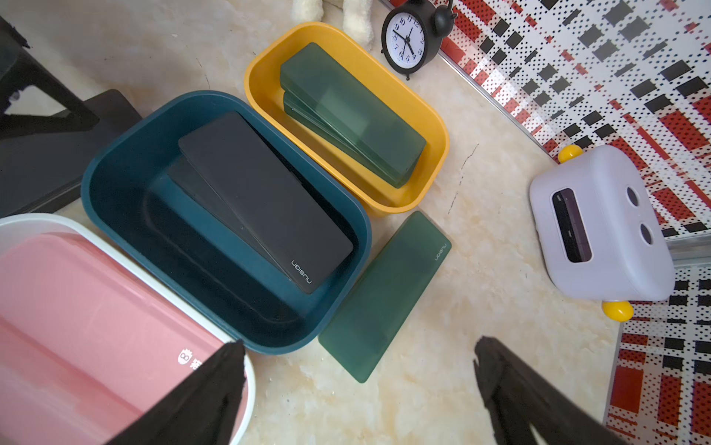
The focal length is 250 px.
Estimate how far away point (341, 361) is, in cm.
26.6
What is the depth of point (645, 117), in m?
0.402
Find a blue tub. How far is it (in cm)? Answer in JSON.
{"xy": [137, 206], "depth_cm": 26.6}
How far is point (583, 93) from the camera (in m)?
0.432
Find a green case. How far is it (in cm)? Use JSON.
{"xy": [356, 337], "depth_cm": 27.7}
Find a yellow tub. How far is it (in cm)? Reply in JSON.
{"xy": [396, 197], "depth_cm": 36.1}
